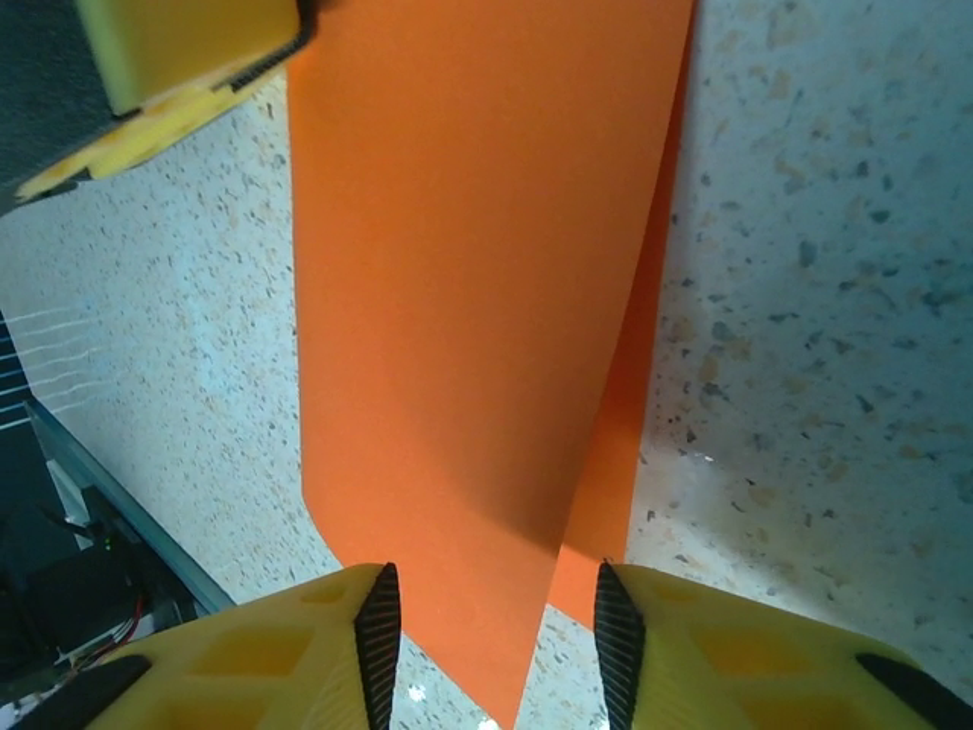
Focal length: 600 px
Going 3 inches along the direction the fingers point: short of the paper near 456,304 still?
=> no
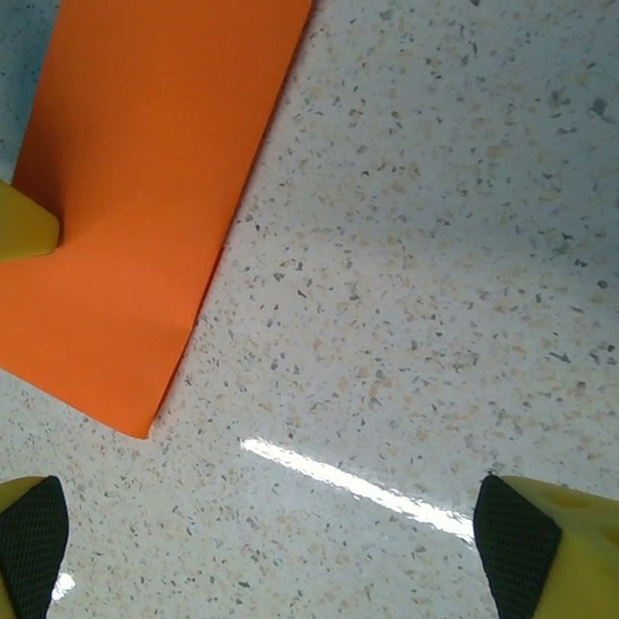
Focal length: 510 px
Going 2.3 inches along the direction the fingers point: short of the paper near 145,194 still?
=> yes
